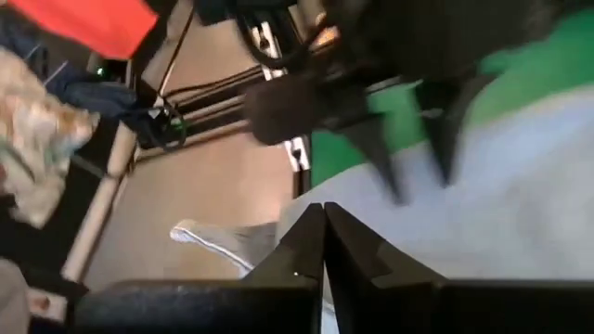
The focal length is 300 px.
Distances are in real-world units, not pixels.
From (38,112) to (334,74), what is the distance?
87.40 inches

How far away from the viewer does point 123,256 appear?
1604 millimetres

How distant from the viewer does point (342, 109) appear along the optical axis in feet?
0.550

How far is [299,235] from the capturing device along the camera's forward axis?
0.245 ft

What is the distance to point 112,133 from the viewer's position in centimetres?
226.3

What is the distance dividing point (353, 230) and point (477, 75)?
0.485 ft

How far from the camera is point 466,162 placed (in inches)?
9.24

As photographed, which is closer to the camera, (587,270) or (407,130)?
(587,270)

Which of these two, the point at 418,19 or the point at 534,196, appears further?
the point at 534,196

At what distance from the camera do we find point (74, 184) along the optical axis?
72.17 inches

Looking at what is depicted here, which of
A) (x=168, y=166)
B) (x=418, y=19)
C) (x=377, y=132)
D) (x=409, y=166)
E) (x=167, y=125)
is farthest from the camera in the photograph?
(x=168, y=166)

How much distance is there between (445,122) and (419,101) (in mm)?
26

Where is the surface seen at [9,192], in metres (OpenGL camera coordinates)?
(-1.439, -0.136, -1.490)

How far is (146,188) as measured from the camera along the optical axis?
1848 millimetres

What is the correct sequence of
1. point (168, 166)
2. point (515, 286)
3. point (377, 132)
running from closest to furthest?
point (515, 286)
point (377, 132)
point (168, 166)

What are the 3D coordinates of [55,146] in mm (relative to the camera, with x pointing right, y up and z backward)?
(-1442, 118, -1775)

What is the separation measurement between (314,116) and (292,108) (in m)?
0.013

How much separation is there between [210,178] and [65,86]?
1.293m

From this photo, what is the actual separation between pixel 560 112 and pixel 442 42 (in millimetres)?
169

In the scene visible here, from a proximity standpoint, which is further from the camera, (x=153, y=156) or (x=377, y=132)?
(x=153, y=156)

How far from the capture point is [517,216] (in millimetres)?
205

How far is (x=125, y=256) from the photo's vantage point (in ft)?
5.240

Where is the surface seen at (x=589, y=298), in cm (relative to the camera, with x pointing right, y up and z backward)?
(3.3, -1.5, -3.3)
